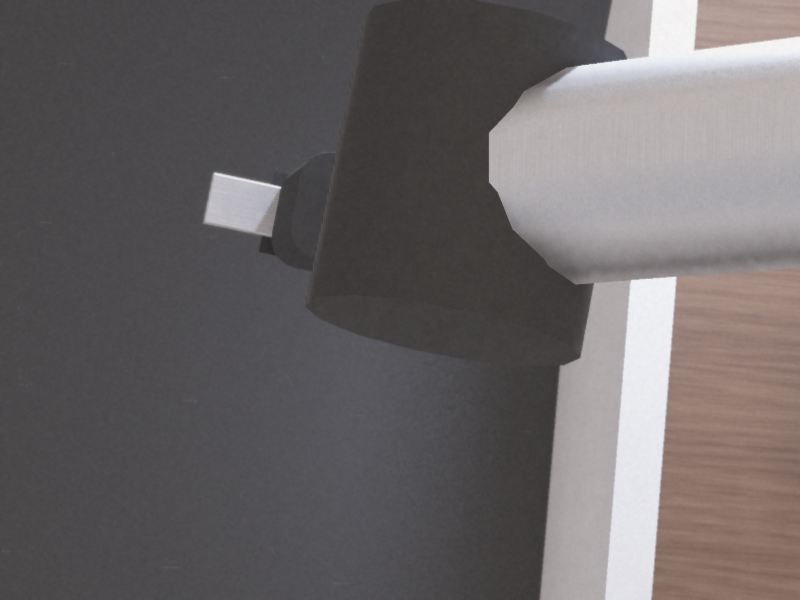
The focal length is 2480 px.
The camera sees point (x=602, y=300) at a depth of 1.43 metres.
Looking through the camera, point (x=729, y=39) is about 1.40 metres away.
Point (x=596, y=165) lies at a distance from point (x=245, y=272) of about 1.60 metres.
Looking through the camera, point (x=753, y=423) is about 1.36 metres away.
